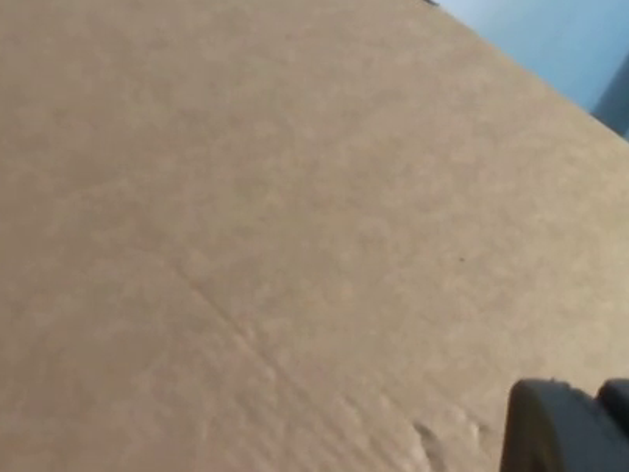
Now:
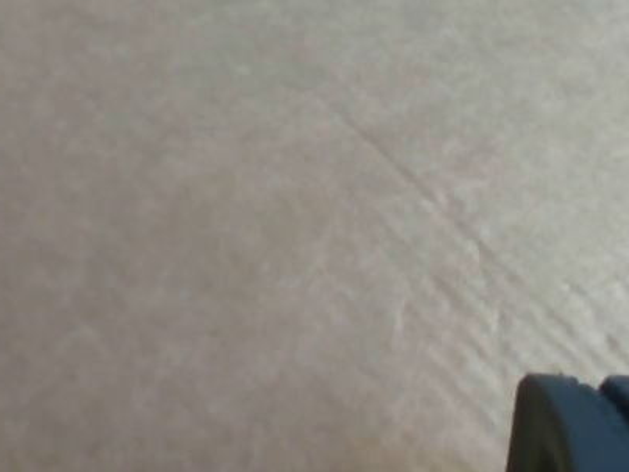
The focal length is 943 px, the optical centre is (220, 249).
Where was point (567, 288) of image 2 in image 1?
[343, 401]
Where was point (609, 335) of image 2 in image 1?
[372, 437]
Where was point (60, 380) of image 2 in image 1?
out of view
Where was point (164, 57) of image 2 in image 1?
[36, 231]
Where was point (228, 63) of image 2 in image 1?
[87, 233]
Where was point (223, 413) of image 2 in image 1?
out of view
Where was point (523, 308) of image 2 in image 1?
[305, 419]
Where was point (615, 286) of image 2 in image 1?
[383, 399]
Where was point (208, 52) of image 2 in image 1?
[71, 225]
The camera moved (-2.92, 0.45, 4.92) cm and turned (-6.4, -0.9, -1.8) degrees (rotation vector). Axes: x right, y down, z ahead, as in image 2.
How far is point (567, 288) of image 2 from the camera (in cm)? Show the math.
Match in image 1: (343, 401)
Lens distortion: small
With the camera's turn undone = (343, 401) rotated by (6.4, 0.9, 1.8) degrees = (353, 299)
Disparity in x = 353 − 567 = -214 px
Pixels from centre = 353 − 220 = 133 px
Depth = (focal length × move right − pixels from centre × move ahead) / disparity = (943 × (-2.92) − 133 × 4.92) / (-214) = (-2753.56 − 654.36) / (-214) = -3407.92 / (-214) = 15.9 cm
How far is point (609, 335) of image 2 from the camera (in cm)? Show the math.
Match in image 1: (372, 437)
Lens distortion: small
With the camera's turn undone = (372, 437) rotated by (6.4, 0.9, 1.8) degrees = (380, 335)
Disparity in x = 380 − 609 = -229 px
Pixels from centre = 380 − 220 = 160 px
Depth = (focal length × move right − pixels from centre × move ahead) / disparity = (943 × (-2.92) − 160 × 4.92) / (-229) = (-2753.56 − 787.2) / (-229) = -3540.76 / (-229) = 15.5 cm
